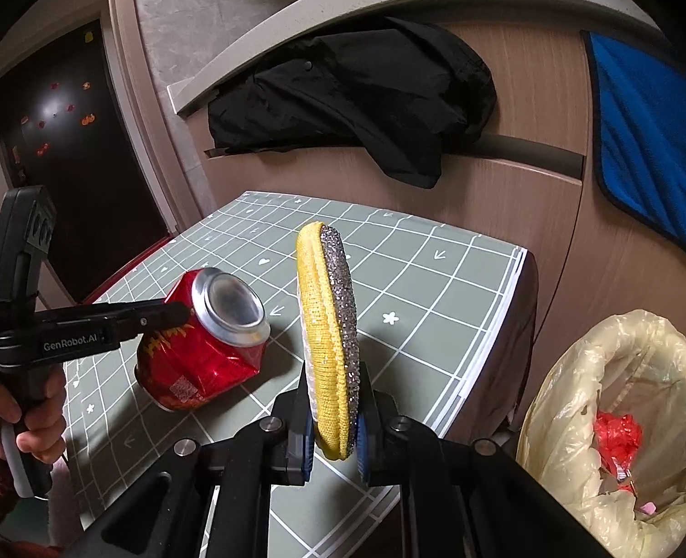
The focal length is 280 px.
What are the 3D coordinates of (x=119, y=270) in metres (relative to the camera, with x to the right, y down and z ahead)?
(-1.756, -0.104, 1.700)

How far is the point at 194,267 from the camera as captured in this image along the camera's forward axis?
0.384 m

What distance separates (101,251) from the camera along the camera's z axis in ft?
5.073

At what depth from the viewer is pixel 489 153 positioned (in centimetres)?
25.3

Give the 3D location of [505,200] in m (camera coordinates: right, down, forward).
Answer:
(0.180, -0.089, 0.266)

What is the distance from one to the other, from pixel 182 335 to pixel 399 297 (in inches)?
7.27

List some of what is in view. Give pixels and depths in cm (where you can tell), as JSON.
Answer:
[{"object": "bag-lined bin", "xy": [609, 444]}, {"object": "lined bin", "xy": [609, 399]}, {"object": "round yellow scrubber", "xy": [329, 335], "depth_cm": 7.1}]

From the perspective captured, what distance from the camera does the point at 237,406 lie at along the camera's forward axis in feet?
0.628

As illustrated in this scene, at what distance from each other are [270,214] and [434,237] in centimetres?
28.8

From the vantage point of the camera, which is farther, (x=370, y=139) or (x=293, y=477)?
(x=370, y=139)

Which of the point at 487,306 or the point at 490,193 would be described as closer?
the point at 487,306

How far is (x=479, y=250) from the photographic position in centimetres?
27.3

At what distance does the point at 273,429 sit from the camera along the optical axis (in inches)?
2.84

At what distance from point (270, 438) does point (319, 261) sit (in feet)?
0.171

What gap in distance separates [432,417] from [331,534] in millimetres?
98

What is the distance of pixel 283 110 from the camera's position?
37.8 cm

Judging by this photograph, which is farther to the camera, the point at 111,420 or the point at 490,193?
the point at 490,193

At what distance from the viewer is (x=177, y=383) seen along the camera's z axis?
0.164 metres
